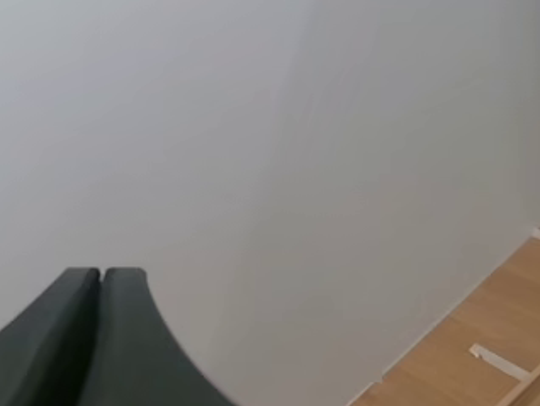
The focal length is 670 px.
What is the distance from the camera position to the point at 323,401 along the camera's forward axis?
2.451 ft

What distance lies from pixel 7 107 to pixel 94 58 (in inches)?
3.43

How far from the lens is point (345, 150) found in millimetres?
695

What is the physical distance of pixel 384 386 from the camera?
0.755m

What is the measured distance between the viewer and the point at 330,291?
2.368 feet

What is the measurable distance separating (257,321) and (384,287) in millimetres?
149

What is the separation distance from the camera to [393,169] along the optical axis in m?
0.724

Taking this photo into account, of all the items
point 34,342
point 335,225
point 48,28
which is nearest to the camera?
point 34,342

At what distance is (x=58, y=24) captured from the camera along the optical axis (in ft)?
1.780

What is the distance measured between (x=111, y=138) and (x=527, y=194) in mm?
489

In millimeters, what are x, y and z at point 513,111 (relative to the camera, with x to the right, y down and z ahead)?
(269, -104, 777)

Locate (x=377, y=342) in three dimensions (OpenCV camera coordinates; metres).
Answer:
(0.113, 0.148, 0.761)

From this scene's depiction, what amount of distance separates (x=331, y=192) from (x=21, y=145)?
315 millimetres

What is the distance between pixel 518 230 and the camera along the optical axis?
32.03 inches

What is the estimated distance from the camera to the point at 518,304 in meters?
0.747

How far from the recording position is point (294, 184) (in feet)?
2.221

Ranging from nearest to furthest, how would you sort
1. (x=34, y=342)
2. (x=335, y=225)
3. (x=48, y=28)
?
(x=34, y=342)
(x=48, y=28)
(x=335, y=225)

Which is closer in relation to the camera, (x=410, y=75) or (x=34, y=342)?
(x=34, y=342)

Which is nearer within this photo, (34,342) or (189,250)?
(34,342)

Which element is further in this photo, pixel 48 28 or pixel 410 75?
pixel 410 75

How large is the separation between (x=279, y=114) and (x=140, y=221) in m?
0.171

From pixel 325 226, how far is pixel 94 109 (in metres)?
0.269

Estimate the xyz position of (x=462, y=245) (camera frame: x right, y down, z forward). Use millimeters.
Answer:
(210, 44, 783)
